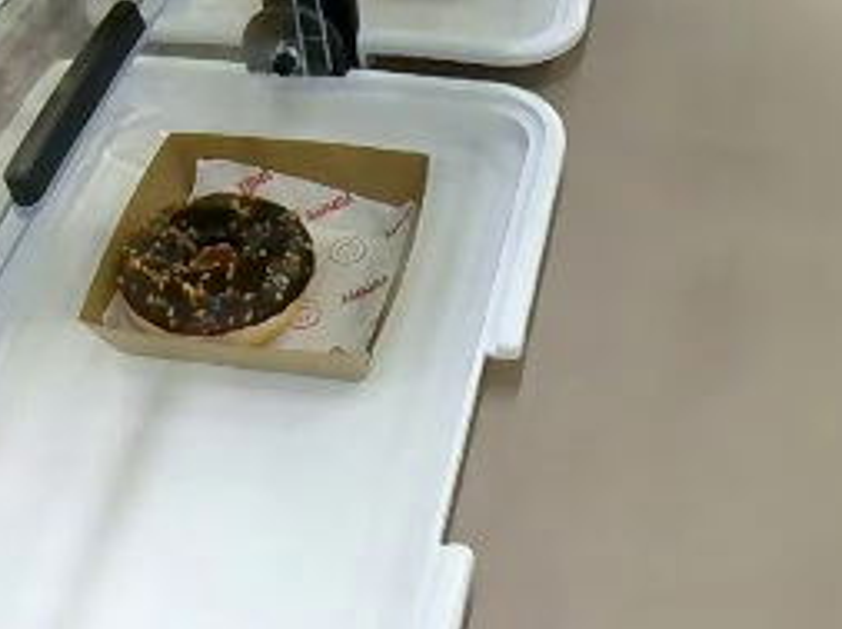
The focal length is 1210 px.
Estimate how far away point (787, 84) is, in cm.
69.3
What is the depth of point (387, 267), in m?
0.581
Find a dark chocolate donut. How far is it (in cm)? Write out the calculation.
Location: (217, 264)
Edge pixels: (121, 264), (314, 264)
Size in pixels = 314 - 121 = 193 px
Physical size ~ 9.2 cm
Distance = focal length * physical size / size in pixels = 1210 * 9.2 / 193 = 57.7 cm
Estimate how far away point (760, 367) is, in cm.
55.6
